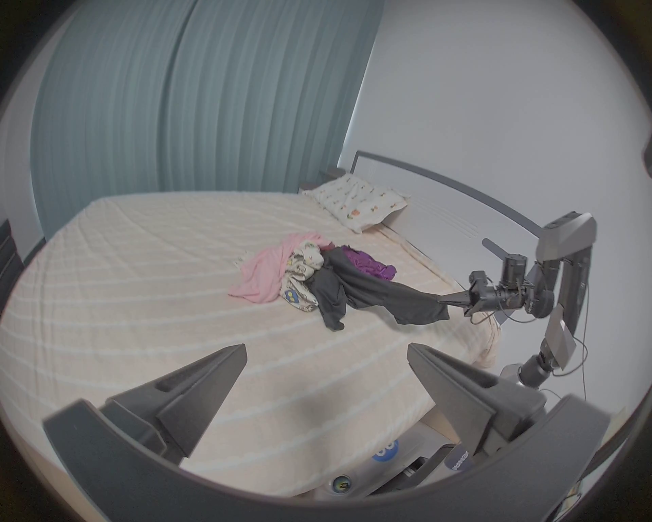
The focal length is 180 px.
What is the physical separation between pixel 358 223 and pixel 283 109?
1.190 m

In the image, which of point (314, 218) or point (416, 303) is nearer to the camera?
point (416, 303)

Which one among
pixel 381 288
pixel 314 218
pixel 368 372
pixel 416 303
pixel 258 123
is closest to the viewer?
pixel 368 372

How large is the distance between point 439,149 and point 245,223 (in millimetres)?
1099

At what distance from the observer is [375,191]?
1051 mm

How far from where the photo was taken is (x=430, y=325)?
20.14 inches

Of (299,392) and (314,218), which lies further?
(314,218)

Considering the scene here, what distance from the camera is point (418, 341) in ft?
1.480

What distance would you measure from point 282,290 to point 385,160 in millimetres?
1138

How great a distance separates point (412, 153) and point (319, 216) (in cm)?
71.8

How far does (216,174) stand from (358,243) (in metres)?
1.313

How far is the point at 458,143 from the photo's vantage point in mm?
667

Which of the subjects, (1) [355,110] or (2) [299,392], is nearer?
(2) [299,392]

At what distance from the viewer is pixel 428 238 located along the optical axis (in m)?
0.889

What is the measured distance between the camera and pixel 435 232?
846 millimetres

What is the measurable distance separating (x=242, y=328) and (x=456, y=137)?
48.13 inches

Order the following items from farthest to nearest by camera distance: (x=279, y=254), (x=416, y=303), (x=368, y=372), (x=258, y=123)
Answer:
(x=258, y=123), (x=279, y=254), (x=416, y=303), (x=368, y=372)

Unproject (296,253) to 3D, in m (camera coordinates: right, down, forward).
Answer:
(-0.085, -0.021, 0.511)

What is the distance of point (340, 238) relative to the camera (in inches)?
33.96

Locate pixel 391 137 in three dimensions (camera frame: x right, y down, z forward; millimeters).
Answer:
(471, -877, 1047)

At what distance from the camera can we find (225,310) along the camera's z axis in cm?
39.1

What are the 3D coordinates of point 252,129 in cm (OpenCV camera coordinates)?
(-59.1, -106.8, 116.4)

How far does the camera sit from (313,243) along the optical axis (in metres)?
0.561
